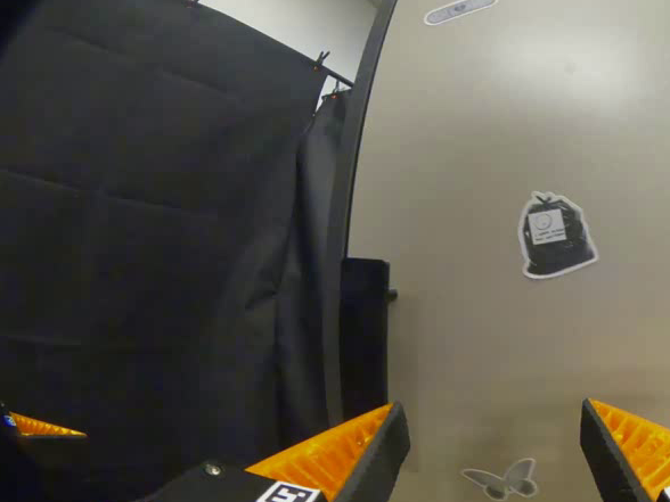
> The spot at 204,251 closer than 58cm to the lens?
No
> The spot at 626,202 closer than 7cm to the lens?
No
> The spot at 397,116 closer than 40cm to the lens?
Yes
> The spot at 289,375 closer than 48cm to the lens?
No
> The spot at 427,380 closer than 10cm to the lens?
No
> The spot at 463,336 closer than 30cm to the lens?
Yes
